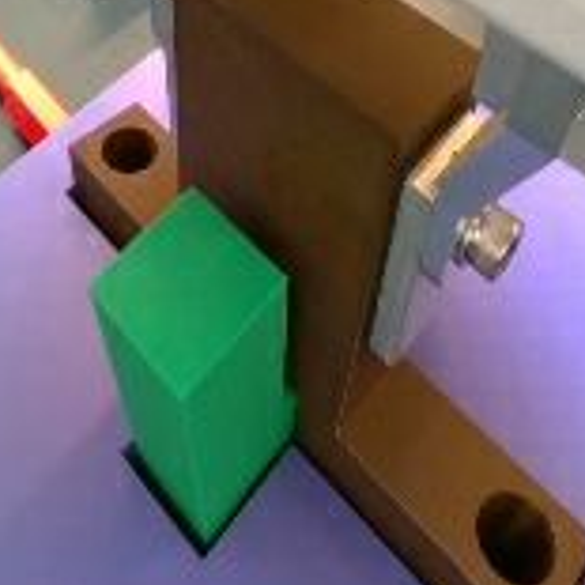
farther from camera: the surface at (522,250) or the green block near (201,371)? the surface at (522,250)
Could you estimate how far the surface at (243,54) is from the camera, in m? 0.125 m
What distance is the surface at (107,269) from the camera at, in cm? 12.0 cm
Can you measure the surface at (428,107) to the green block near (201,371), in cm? 5.6 cm
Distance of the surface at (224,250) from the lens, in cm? 12.4 cm
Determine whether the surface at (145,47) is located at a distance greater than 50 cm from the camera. no
